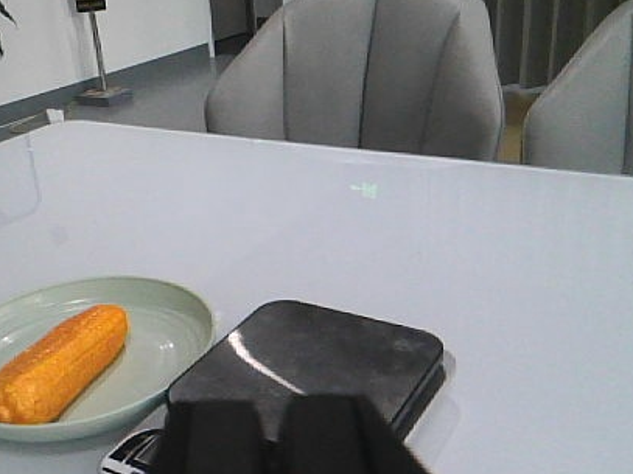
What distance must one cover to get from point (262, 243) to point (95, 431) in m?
0.32

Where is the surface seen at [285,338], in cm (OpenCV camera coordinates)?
(-2.1, 6.7, 50.7)

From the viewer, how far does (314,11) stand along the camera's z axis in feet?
4.16

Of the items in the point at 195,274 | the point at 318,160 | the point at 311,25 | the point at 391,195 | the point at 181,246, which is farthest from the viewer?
the point at 311,25

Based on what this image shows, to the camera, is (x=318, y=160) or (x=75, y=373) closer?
(x=75, y=373)

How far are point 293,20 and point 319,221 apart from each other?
0.60 m

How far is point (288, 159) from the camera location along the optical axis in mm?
964

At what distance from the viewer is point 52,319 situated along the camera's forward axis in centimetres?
59.4

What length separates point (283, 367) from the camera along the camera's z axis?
475 mm

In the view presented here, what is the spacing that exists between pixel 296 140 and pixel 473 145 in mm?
321

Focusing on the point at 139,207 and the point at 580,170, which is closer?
the point at 139,207

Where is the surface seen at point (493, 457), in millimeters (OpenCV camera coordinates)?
(101, 127, 450)

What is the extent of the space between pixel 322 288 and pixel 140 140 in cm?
53.2

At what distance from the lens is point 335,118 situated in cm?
128.9

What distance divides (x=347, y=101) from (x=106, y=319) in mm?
826

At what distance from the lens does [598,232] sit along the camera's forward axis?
0.73 metres

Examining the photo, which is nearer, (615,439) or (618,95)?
(615,439)

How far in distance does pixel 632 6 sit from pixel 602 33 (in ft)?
0.17

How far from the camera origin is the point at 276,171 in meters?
0.93

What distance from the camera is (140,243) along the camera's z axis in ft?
2.47

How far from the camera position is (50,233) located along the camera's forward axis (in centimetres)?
78.3

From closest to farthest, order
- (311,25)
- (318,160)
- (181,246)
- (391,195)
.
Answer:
1. (181,246)
2. (391,195)
3. (318,160)
4. (311,25)

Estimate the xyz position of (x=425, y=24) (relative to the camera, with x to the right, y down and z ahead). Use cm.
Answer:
(16.5, -32.5, 119.6)
